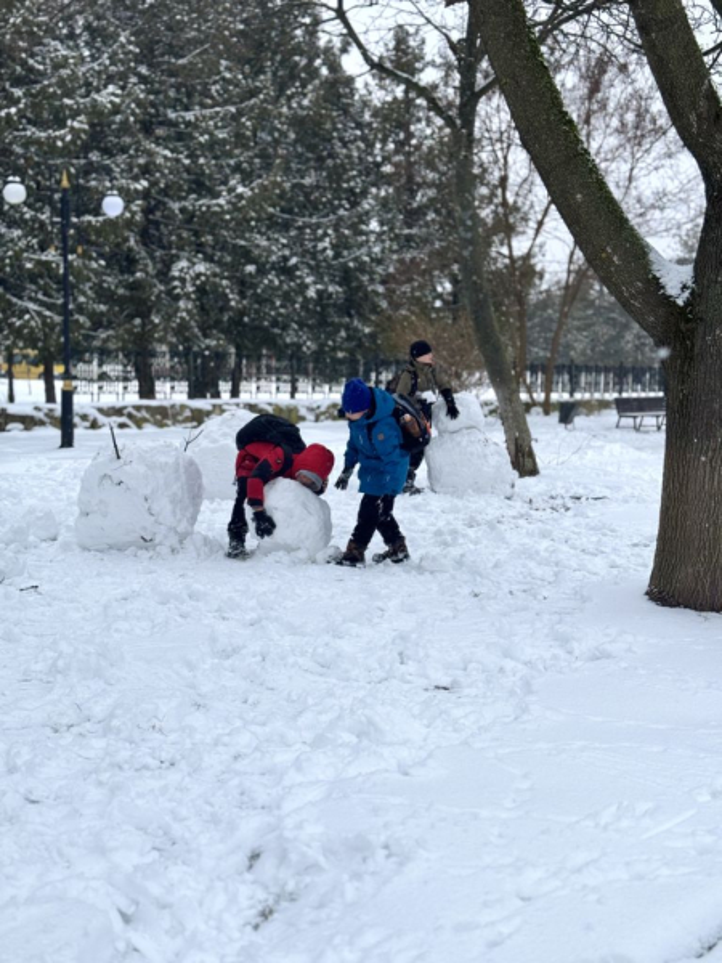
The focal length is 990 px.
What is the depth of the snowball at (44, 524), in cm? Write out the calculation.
Opposite edges: (26, 526), (58, 526)
True size ≈ 27.6 cm
Size in the image = 58 - 26 = 32 px
Depth = focal length × true size / size in the image = 990 × 27.6 / 32 = 853.9 cm
